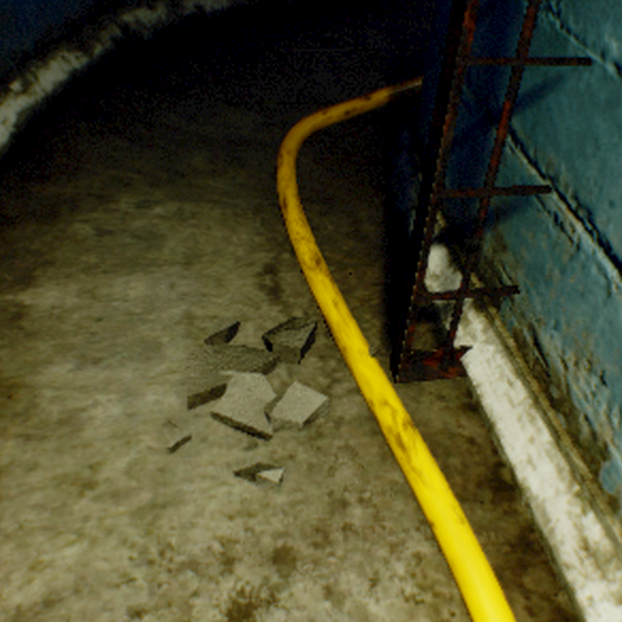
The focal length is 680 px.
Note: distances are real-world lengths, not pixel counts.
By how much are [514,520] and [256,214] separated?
1.45 meters

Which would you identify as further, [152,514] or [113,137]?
[113,137]

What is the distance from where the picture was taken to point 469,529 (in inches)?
59.2

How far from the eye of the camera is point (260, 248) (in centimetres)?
238

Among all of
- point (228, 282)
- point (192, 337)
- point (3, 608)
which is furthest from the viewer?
point (228, 282)

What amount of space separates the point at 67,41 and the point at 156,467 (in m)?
2.51

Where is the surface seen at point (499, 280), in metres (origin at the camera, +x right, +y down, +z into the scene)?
(0.53, -0.09, 1.87)

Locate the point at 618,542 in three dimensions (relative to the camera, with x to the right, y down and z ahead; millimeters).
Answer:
(635, 475, 1373)

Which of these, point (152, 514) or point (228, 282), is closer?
point (152, 514)

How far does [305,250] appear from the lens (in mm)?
2268

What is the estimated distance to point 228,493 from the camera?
5.32ft

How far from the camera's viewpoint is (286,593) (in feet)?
4.73

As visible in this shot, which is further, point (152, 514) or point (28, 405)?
point (28, 405)

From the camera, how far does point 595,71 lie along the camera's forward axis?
1360 mm

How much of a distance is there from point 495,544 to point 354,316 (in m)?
0.83

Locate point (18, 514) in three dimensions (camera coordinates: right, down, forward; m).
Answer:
(-0.65, 0.45, 1.56)

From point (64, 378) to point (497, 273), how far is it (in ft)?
4.00

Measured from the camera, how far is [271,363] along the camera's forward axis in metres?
1.89

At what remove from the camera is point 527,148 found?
5.45 ft

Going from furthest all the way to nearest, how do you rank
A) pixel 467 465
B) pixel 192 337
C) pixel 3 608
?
pixel 192 337 > pixel 467 465 > pixel 3 608

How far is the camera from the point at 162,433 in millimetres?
1748

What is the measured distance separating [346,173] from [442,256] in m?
0.78

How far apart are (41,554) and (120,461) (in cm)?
27
